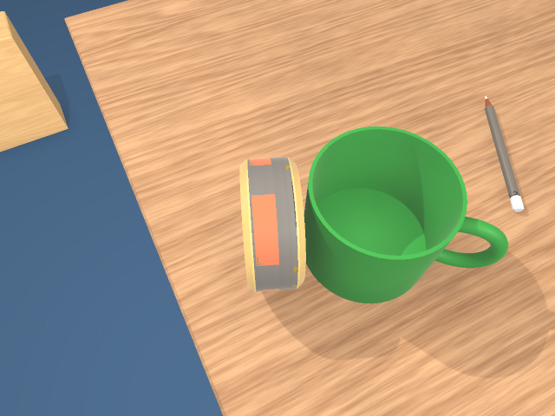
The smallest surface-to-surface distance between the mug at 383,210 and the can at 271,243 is 5 mm.
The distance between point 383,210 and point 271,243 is 123 mm.
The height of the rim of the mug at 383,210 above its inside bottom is 69 mm.
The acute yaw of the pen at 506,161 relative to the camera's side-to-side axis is 88°.
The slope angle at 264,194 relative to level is 5°.
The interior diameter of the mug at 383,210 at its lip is 88 mm.
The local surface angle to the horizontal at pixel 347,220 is 0°.
